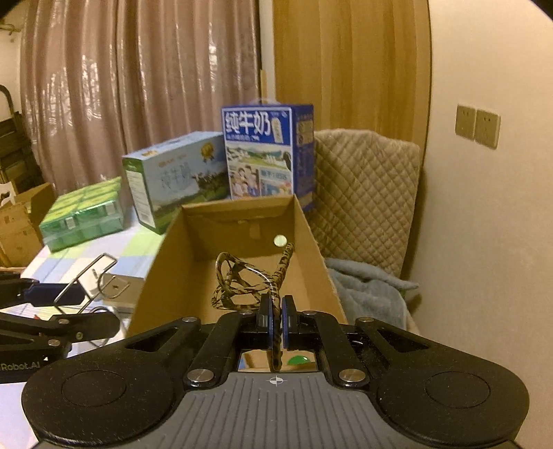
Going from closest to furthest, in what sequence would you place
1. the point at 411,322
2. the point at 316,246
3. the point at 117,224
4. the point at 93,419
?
the point at 93,419 < the point at 316,246 < the point at 117,224 < the point at 411,322

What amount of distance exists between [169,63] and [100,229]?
1.184 metres

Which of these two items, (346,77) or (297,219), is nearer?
(297,219)

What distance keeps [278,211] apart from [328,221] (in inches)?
12.72

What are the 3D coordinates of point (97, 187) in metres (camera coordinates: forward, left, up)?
(0.702, 0.588, 0.174)

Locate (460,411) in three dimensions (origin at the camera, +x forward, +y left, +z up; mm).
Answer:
(36, -40, -37)

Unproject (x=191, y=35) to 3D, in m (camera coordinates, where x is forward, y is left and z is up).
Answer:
(1.094, 0.485, 1.183)

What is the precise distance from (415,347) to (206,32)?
161.7 cm

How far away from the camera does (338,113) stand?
2.178ft

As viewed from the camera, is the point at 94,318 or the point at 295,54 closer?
the point at 94,318

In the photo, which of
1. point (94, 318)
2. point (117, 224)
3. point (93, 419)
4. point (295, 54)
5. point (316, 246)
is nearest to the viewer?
point (93, 419)

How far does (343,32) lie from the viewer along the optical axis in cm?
53.1

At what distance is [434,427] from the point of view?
0.112ft

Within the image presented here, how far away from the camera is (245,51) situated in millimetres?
1196

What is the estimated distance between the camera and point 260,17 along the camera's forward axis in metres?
1.036

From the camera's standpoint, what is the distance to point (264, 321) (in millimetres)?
95

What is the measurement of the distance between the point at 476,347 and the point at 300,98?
2.820 ft

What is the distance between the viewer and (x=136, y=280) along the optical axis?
0.451 meters

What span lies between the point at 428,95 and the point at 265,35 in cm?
87.2

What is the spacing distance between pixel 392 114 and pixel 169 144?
0.653 m

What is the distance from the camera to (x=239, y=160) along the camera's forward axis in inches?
25.89

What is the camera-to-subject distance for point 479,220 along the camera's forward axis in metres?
0.531

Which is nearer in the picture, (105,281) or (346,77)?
(105,281)
